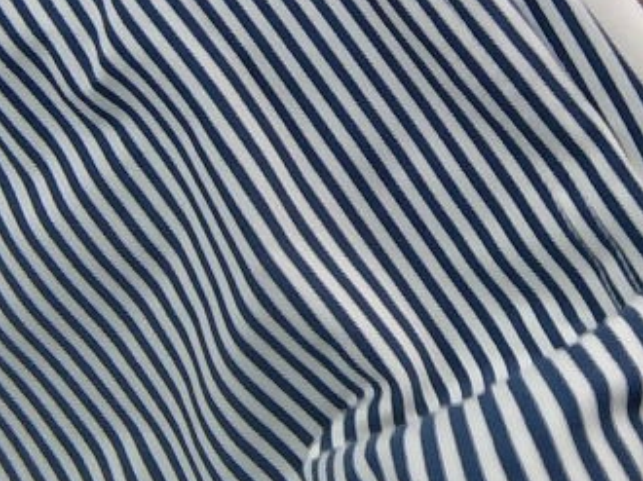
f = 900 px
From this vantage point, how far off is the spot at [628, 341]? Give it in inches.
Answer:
About 8 in from the camera.
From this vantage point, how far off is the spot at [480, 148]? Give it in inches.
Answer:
About 9 in from the camera.
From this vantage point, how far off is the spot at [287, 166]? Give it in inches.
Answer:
About 10 in from the camera.
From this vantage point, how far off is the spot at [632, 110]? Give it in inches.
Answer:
About 9 in from the camera.
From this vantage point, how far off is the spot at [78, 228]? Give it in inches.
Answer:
About 11 in from the camera.
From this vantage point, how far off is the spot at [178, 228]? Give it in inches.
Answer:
About 11 in from the camera.
